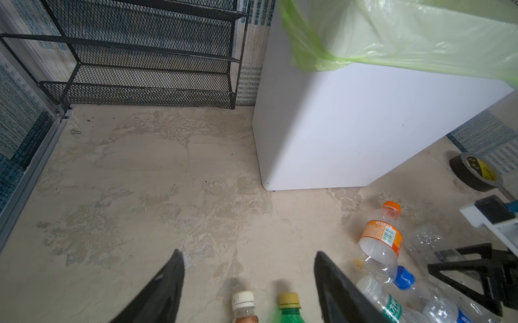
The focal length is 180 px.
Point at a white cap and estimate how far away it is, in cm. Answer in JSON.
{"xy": [241, 297], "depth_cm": 25.2}
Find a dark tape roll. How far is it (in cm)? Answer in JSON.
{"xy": [457, 164], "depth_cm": 51.8}
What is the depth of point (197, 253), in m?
0.30
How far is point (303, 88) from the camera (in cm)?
20.3
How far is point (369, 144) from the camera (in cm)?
28.1
